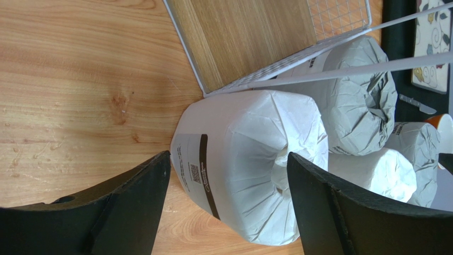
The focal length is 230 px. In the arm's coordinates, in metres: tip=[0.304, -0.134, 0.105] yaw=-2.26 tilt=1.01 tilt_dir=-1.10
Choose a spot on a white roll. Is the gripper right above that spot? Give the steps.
White roll: pixel (250, 175)
Going straight down, the gripper lands at: (228, 158)
Offset right in the picture: about 0.006 m
Offset up in the picture: about -0.009 m
Picture right, in the arm's axes = (cos(yaw), sin(yaw)) = (cos(-2.26), sin(-2.26)) = (-0.636, -0.772)
Picture up, in the arm's axes = (-sin(yaw), cos(yaw)) = (0.772, -0.636)
Move = offset right * picture right + offset up * picture up = 0.006 * (-0.636, -0.772) + (-0.009) * (0.772, -0.636) = (-0.011, 0.001) m
Goal = tip + move = (0.304, -0.134) + (-0.011, 0.001) = (0.293, -0.133) m
Distance to move = sqrt((-0.011)^2 + 0.001^2) = 0.011 m
Lined up (within 0.02 m)? 0.011 < 0.02, so yes
